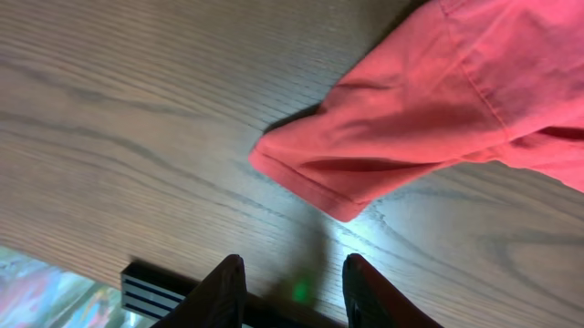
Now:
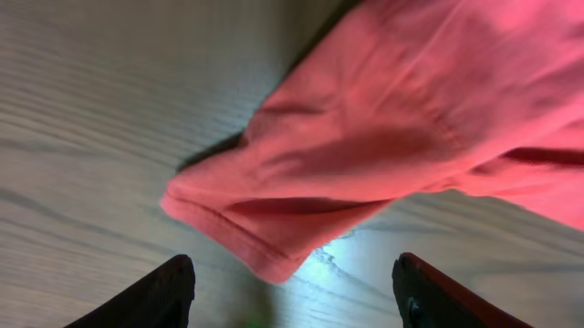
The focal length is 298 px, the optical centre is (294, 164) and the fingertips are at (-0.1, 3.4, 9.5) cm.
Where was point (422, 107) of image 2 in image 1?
[475, 87]
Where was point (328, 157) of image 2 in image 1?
[391, 124]
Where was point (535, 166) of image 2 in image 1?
[571, 142]
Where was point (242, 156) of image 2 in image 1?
[321, 120]
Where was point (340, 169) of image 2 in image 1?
[400, 134]
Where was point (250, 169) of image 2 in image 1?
[326, 131]
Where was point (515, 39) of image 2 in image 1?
[560, 33]
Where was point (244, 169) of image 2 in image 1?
[321, 131]
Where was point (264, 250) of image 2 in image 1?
[332, 196]
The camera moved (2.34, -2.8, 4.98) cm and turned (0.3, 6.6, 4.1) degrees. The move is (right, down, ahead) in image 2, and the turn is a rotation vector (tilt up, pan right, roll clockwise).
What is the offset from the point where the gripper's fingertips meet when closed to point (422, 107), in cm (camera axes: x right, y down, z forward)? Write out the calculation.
Match in image 1: (475, 87)
Lens distortion: small
Without the rotation = (475, 87) rotated by (-0.3, -6.6, -4.1) degrees = (425, 82)
Shift in y = 82 - 107 = -25 px
Pixels from centre = 82 - 164 = -82 px
Depth = (focal length * move down - pixels from centre * move ahead) / shift = (298 * (-2.8) - (-82) * 4.98) / (-25) = (-834.4 - (-408.36)) / (-25) = -426.04 / (-25) = 17.0 cm
Right of the camera = (x - centre x) * depth / focal length = (422 - 294) * 17.0 / 298 = 7.3 cm
Down from the camera = (y - centre y) * depth / focal length = (107 - 164) * 17.0 / 298 = -3.3 cm
Offset = (right, down, depth) - fingertips = (7.3, -3.3, 17.0) - (-0.1, 3.4, 9.5) = (7.4, -6.7, 7.5) cm
Between the fingers? no
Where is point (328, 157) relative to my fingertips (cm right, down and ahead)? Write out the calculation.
Match in image 1: (391, 124)
Lens distortion: small
Without the rotation = (391, 124) rotated by (-0.3, -6.6, -4.1) degrees = (351, 121)
Shift in y = 121 - 157 = -36 px
Pixels from centre = 121 - 164 = -43 px
Depth = (focal length * move down - pixels from centre * move ahead) / shift = (298 * (-2.8) - (-43) * 4.98) / (-36) = (-834.4 - (-214.14)) / (-36) = -620.26 / (-36) = 17.2 cm
Right of the camera = (x - centre x) * depth / focal length = (328 - 294) * 17.2 / 298 = 2.0 cm
Down from the camera = (y - centre y) * depth / focal length = (157 - 164) * 17.2 / 298 = -0.4 cm
Offset = (right, down, depth) - fingertips = (2.0, -0.4, 17.2) - (-0.1, 3.4, 9.5) = (2.1, -3.8, 7.7) cm
Between the fingers? no
